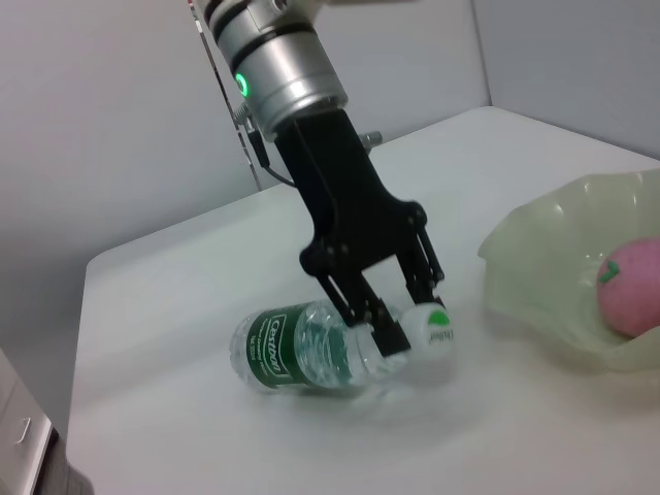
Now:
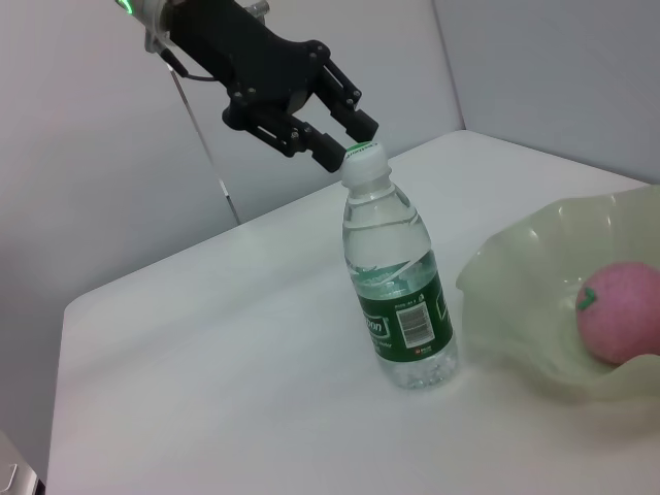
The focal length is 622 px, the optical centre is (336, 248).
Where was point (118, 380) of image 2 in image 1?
[140, 334]
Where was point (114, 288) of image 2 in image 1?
[137, 247]
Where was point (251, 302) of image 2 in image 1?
[271, 266]
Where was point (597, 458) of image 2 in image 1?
[611, 425]
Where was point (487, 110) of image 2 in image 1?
[514, 86]
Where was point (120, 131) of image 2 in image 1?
[147, 91]
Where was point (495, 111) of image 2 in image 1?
[522, 87]
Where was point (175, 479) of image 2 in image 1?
[197, 428]
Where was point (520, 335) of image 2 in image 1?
[539, 306]
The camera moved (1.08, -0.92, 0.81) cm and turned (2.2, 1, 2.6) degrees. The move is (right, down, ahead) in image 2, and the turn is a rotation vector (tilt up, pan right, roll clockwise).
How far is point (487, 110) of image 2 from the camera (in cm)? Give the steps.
Match in image 1: (514, 86)
Lens distortion: small
Corrected for the turn = (514, 86) rotated by (-2.2, -1, -2.6) degrees = (494, 104)
Disparity in x = 494 - 487 = 7 px, too small to triangulate
Depth ≈ 82.7 cm
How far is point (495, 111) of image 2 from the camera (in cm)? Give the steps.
Match in image 1: (522, 87)
Lens distortion: small
Corrected for the turn = (522, 87) rotated by (-2.2, -1, -2.6) degrees = (502, 105)
Disparity in x = 502 - 495 = 7 px, too small to triangulate
Depth ≈ 80.9 cm
